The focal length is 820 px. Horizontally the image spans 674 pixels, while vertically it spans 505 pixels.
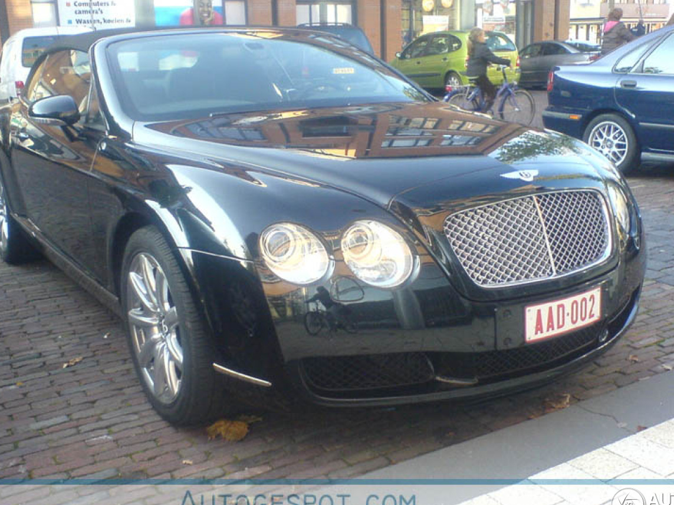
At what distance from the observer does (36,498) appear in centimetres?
278

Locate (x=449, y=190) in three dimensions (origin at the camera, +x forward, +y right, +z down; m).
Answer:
(2.85, 0.39, -0.22)

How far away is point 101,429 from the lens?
3302 mm

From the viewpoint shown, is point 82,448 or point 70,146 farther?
point 70,146

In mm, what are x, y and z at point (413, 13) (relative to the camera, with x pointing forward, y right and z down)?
(30075, 2815, -8772)

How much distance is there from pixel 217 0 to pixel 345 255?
2508 centimetres

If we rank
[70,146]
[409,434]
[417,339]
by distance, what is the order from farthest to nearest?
[70,146], [409,434], [417,339]

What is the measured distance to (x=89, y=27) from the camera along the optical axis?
19189 mm

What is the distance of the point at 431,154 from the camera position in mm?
3098

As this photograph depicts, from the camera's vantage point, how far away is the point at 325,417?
310 cm

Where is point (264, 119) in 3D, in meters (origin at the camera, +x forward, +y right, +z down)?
(3.70, -0.33, -0.60)

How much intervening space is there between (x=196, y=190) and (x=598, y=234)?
5.01 ft

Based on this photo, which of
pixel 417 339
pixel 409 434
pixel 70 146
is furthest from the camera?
pixel 70 146

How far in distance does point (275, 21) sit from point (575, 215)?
82.3 ft

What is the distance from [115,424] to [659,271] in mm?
3457

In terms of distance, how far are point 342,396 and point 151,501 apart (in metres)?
0.73

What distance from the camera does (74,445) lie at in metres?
3.17

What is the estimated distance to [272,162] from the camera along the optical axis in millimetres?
3057

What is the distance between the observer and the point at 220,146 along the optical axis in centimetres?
327

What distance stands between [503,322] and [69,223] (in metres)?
2.45

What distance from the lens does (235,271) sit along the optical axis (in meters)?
2.77

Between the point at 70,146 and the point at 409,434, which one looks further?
the point at 70,146

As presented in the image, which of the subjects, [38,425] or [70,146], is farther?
[70,146]
